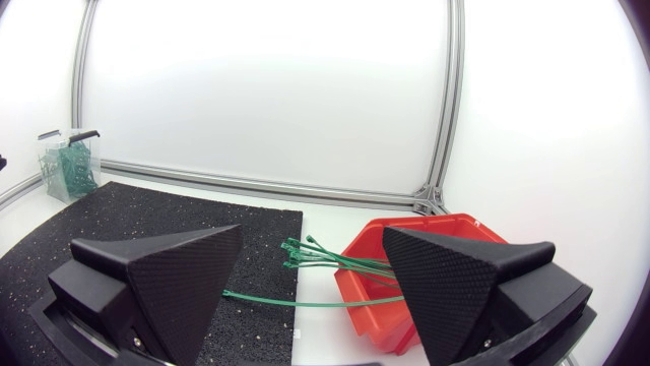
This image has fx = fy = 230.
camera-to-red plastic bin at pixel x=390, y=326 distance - 17.3 cm
